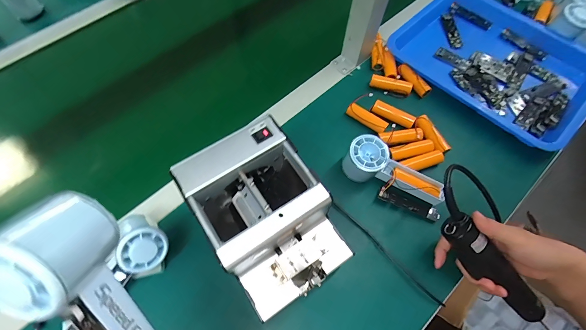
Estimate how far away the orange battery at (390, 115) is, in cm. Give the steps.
Edge pixels: (373, 105), (413, 123)
Actual span: about 7.5 cm
Span in the image = sqrt((413 - 373)^2 + (123 - 105)^2) = 44 px
Focal length: about 290 px
Depth = focal length * actual span / span in the image = 290 * 7.5 / 44 = 49.4 cm
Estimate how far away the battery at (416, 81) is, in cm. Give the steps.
Edge pixels: (399, 64), (427, 93)
Actual span: about 7.0 cm
Span in the image = sqrt((427 - 399)^2 + (93 - 64)^2) = 40 px
Depth = focal length * actual span / span in the image = 290 * 7.0 / 40 = 50.8 cm
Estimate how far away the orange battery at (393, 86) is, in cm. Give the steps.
Edge pixels: (370, 80), (412, 89)
Actual span: about 7.6 cm
Span in the image = sqrt((412 - 370)^2 + (89 - 80)^2) = 43 px
Depth = focal length * actual span / span in the image = 290 * 7.6 / 43 = 51.3 cm
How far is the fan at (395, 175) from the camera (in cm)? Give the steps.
Edge pixels: (345, 155), (439, 218)
Actual span: about 16.8 cm
Span in the image = sqrt((439 - 345)^2 + (218 - 155)^2) = 113 px
Depth = focal length * actual span / span in the image = 290 * 16.8 / 113 = 43.1 cm
